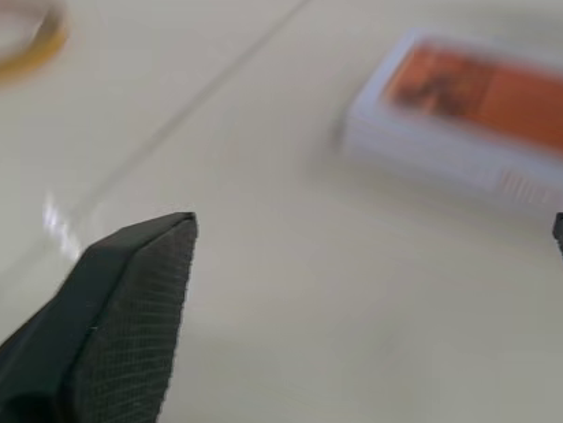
Depth to pixel x=261, y=41, please. [cm] Leave out the unit.
36.5
Tell me if pixel x=459, y=45 is farther away than pixel x=477, y=203. Yes or no?
yes
If I'm looking through this camera, how far away is pixel x=478, y=55? [cm] Leave out the unit.
29.6
Tell me the distance between pixel x=334, y=162 and pixel x=477, y=203. [cm] Leave out the unit.
7.3
Camera-to-pixel x=75, y=232 range? [cm] Leave out the unit.
24.3
What's the camera depth reading for pixel x=555, y=173? [cm] Leave out the unit.
22.9
What is the depth value of pixel x=334, y=162? [cm] Leave out the unit.
27.2
Say how far pixel x=555, y=173 is from pixel x=478, y=55. [cm] Leave out the unit.
9.9
